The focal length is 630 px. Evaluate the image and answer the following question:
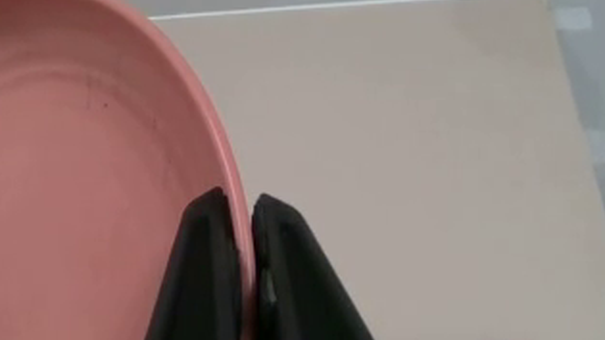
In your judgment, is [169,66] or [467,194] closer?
[169,66]

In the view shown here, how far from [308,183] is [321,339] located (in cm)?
38.9

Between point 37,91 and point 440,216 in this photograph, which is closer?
point 37,91

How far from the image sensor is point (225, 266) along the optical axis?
97 millimetres

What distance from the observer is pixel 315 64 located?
0.605 meters

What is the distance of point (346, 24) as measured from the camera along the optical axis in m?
0.656

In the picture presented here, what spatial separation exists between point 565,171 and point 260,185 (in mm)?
211

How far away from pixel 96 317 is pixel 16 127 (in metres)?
0.056

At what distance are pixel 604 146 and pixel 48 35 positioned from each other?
0.744 m

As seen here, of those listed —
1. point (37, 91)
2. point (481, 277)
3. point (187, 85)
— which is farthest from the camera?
point (481, 277)

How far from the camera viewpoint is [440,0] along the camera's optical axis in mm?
664

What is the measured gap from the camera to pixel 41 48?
0.151 metres

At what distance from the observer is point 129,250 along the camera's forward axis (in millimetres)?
138

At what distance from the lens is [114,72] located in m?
0.143

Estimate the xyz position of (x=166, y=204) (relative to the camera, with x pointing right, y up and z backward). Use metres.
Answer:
(-0.030, -0.008, -0.134)

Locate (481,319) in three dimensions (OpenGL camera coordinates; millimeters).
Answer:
(101, -87, -374)

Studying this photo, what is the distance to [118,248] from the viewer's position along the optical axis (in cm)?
13.9

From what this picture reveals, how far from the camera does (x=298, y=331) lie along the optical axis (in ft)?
0.293

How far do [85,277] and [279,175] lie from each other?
1.141 ft

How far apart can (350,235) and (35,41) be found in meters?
0.309

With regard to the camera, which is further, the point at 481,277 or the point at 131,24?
the point at 481,277

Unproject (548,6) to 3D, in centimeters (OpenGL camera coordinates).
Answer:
(22.0, 14.7, -63.2)

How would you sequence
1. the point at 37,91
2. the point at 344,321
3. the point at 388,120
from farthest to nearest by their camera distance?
the point at 388,120 → the point at 37,91 → the point at 344,321
